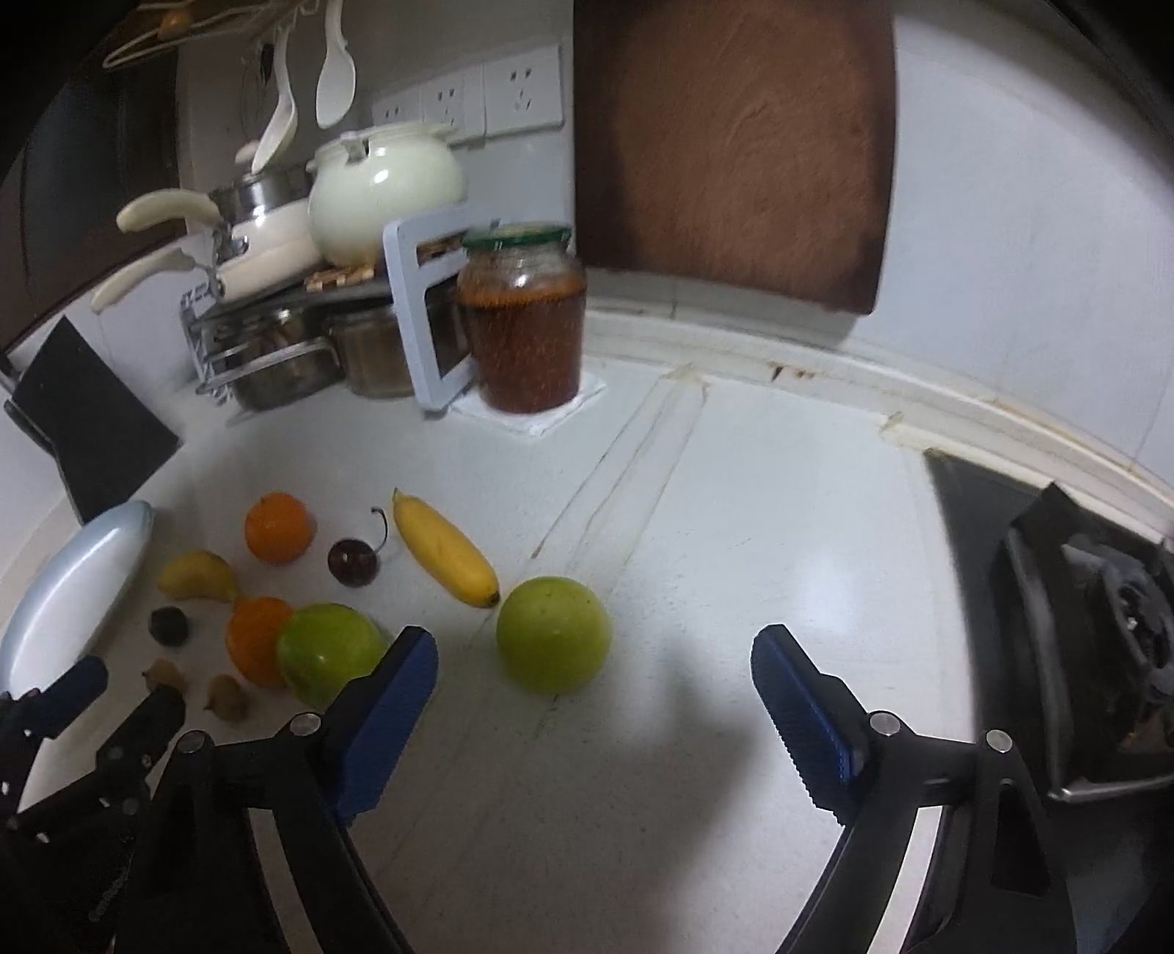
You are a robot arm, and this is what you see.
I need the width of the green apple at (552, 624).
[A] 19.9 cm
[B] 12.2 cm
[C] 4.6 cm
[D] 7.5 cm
[C] 4.6 cm

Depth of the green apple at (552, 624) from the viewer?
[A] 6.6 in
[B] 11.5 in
[A] 6.6 in

